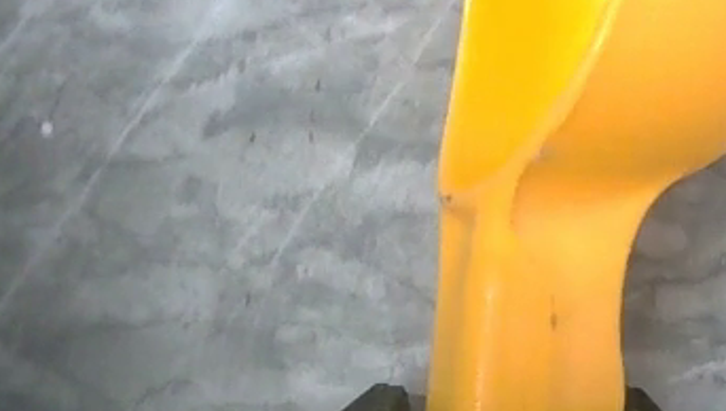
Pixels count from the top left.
<question>Give me the range from the camera to the spot at (422, 287).</question>
<answer>~158 mm.</answer>
<question>What's the distance to the spot at (667, 242) from the camera position?</question>
<answer>~150 mm.</answer>
<question>Give me the range from the camera to the spot at (307, 111).</question>
<answer>~169 mm.</answer>
<question>hey which is further back, the spot at (216, 176) or the spot at (606, 276)</question>
<answer>The spot at (216, 176).</answer>
<question>Is the spot at (30, 397) less than 300 mm away from where the picture was taken? Write 1 for yes and 0 for no.</question>
<answer>1</answer>
<question>So how far away from us is the spot at (481, 363) in this picture?</question>
<answer>~120 mm.</answer>
